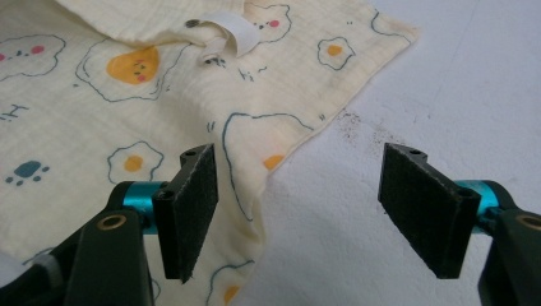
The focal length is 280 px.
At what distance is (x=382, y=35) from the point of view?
21.6 centimetres

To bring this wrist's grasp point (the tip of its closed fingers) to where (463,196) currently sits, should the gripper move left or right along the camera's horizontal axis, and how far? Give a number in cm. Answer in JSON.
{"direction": "right", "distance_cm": 3.8}

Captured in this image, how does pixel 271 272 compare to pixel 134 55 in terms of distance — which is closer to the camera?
pixel 271 272

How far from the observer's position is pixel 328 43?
0.210m

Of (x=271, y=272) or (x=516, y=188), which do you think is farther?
(x=516, y=188)

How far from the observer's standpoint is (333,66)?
0.642 ft

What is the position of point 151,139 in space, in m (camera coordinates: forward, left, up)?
(0.160, 0.069, 0.007)

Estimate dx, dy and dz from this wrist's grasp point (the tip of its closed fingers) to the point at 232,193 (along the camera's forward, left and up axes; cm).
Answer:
(0.9, 2.5, -1.1)

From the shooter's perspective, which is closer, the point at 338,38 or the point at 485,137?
the point at 485,137

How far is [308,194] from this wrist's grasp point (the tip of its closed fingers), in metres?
0.036

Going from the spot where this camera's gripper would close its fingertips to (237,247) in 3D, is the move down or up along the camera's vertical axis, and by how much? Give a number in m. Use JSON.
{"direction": "down", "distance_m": 0.038}

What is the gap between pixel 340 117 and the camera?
17.1cm

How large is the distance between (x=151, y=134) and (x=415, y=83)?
6.86 inches

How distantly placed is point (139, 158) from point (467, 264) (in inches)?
6.74

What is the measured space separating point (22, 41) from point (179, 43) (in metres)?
0.123

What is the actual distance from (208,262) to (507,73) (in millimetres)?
234

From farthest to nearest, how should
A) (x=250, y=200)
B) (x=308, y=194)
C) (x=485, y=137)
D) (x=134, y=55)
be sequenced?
(x=134, y=55) > (x=485, y=137) > (x=308, y=194) > (x=250, y=200)

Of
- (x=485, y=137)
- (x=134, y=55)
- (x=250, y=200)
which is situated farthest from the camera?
(x=134, y=55)

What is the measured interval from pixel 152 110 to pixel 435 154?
0.558 ft

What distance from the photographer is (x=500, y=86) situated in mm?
189

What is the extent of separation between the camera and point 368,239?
131 mm

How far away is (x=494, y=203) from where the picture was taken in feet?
0.236

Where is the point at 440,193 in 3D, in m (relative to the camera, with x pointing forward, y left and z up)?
(0.071, -0.044, -0.011)

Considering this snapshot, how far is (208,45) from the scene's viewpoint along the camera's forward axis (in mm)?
185

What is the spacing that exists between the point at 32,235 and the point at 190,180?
0.112m

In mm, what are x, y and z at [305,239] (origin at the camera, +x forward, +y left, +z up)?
(131, -17, -41)

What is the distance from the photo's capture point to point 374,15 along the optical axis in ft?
0.756
